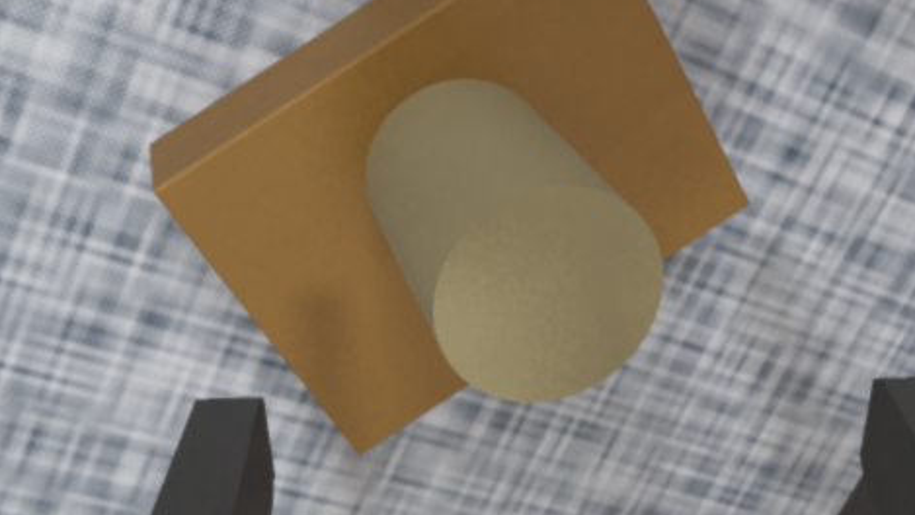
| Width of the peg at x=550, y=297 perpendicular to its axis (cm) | 3.0 |
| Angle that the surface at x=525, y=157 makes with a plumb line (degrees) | 0 |
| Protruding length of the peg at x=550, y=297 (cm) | 4.5 |
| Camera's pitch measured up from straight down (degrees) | 29 |
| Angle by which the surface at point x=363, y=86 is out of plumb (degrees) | 90 |
